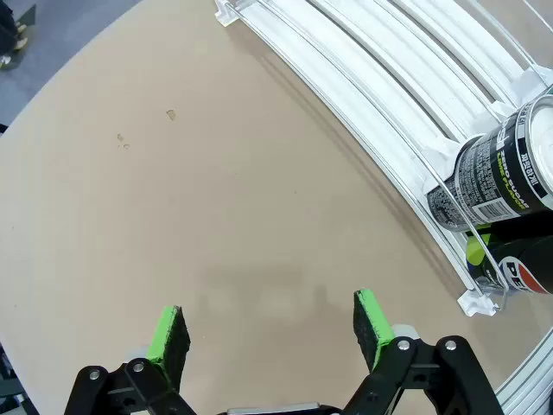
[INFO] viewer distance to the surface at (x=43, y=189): 28.5 cm
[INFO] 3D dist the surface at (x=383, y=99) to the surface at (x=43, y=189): 36.5 cm
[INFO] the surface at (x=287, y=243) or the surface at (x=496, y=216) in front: the surface at (x=496, y=216)
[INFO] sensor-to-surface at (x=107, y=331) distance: 25.5 cm
